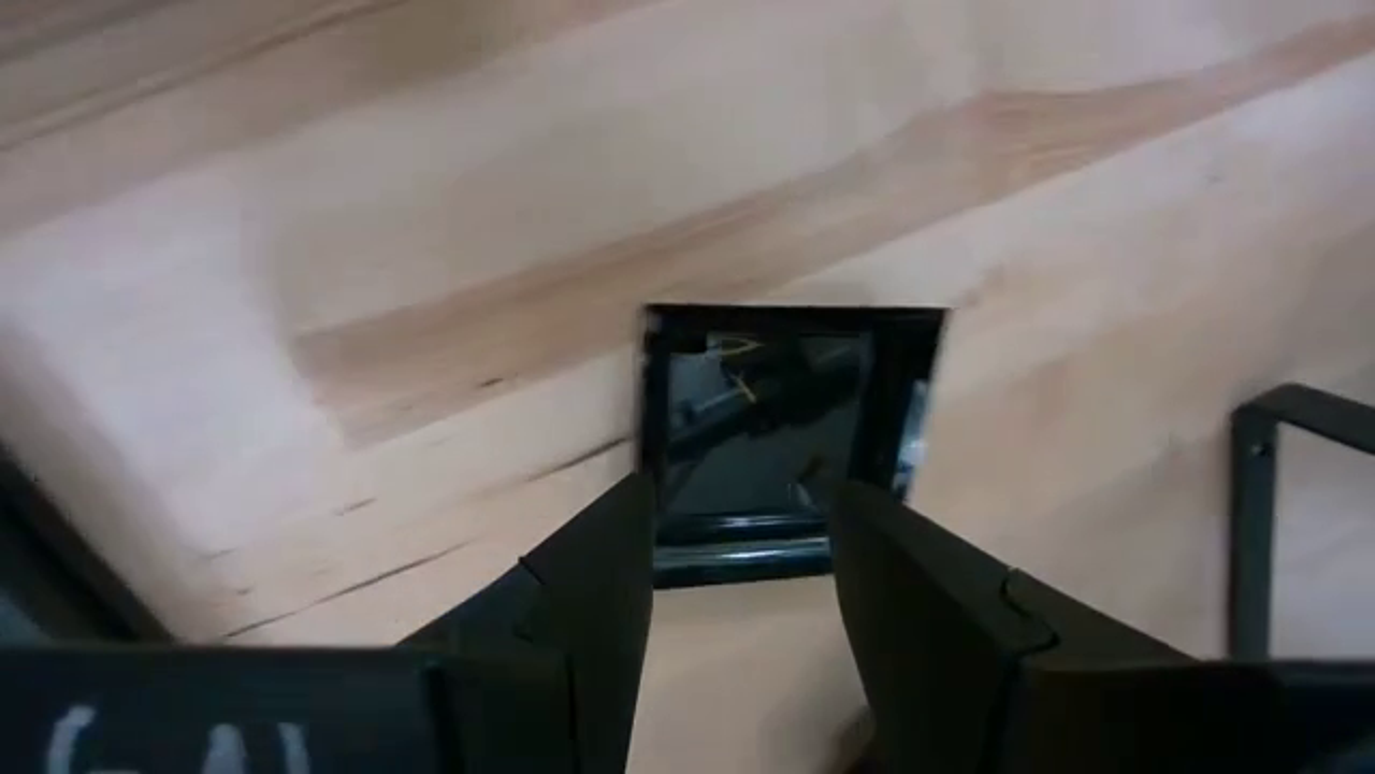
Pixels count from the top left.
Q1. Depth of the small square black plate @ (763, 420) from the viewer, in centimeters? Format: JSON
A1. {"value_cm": 15.5}

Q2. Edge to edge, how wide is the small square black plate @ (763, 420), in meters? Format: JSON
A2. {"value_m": 0.066}

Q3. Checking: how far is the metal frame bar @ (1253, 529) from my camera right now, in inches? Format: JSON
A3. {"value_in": 8.4}

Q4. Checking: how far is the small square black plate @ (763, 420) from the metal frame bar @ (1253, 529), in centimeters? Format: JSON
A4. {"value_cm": 17.3}

